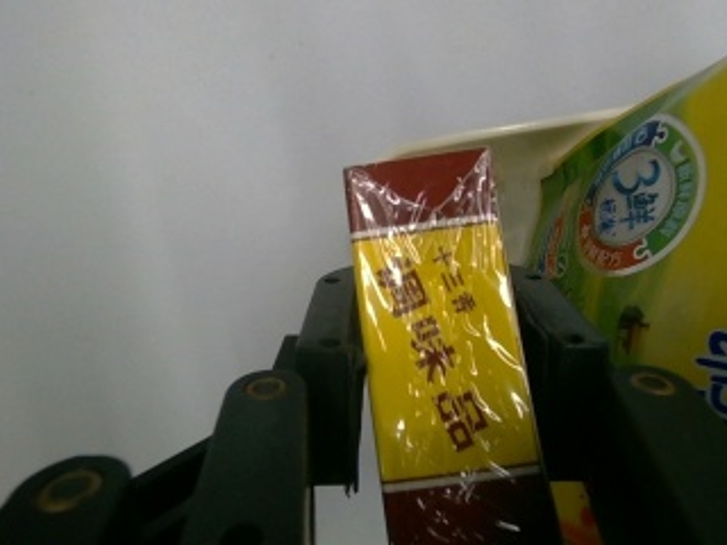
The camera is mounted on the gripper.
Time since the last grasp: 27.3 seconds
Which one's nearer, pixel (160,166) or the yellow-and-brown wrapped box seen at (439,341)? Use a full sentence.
Comparing pixel (160,166) and the yellow-and-brown wrapped box seen at (439,341), the smaller distance from the camera belongs to the yellow-and-brown wrapped box seen at (439,341).
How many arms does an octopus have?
An octopus has eight arms.
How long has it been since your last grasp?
It has been 27.3 seconds since the last grasp.
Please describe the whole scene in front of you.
My dark gripper fingers are on either side of a narrow yellow and reddish-brown box with Chinese characters, covered in shiny clear wrap. To the right is a yellow and green package with a round logo, and part of a cream-coloured object shows behind the box. The rest of the background is a plain pale grey surface.
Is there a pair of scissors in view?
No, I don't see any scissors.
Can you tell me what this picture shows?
A dark two-fingered gripper is holding a small plastic-wrapped box, with a colourful package and a cream-coloured object behind it.
